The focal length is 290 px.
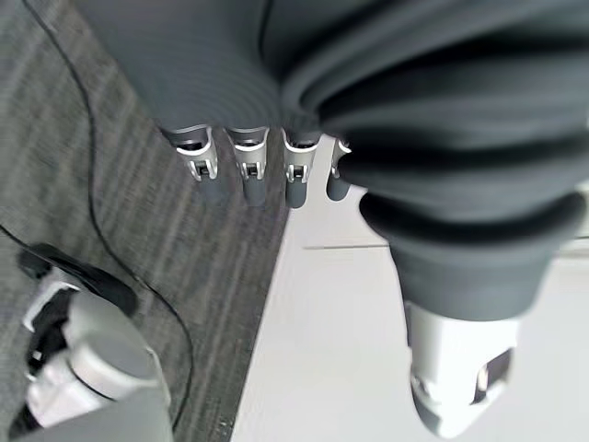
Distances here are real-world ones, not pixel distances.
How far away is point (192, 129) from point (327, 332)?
1.676 ft

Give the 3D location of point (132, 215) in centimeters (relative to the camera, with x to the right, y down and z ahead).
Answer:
(-31.6, -4.4, 53.8)

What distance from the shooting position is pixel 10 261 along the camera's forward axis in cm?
45.3

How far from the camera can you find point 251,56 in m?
0.06

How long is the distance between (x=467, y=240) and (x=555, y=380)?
325 millimetres

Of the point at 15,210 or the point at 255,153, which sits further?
the point at 15,210

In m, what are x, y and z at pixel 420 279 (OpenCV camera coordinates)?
(0.030, 0.010, 0.072)

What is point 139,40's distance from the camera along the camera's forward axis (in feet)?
0.20

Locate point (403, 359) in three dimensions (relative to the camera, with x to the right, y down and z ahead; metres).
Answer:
(0.145, 0.171, 0.408)

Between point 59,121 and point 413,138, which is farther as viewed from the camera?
point 59,121

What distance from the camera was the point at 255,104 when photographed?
80 millimetres

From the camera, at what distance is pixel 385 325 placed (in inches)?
17.78

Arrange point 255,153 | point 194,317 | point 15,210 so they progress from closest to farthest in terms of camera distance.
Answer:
point 255,153, point 15,210, point 194,317

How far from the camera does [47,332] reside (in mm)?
249

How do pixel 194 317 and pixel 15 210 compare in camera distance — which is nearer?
pixel 15 210

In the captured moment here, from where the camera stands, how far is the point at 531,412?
0.28 m

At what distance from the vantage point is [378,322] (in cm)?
46.3

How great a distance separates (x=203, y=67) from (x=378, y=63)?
0.137 feet

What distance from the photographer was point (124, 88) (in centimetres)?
53.1

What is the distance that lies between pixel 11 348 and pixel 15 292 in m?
0.09

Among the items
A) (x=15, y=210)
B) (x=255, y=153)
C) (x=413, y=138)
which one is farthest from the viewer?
(x=15, y=210)

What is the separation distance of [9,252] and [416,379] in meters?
0.62

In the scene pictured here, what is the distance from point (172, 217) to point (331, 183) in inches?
19.62
